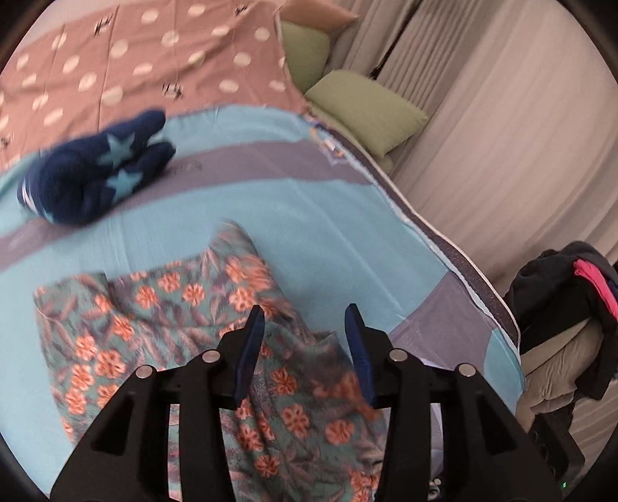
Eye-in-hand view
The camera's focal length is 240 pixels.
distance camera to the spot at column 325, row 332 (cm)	19.9
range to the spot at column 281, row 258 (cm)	23.5
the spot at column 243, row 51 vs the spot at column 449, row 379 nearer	spot at column 449, row 379
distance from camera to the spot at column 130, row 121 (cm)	19.8
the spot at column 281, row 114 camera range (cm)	56.6
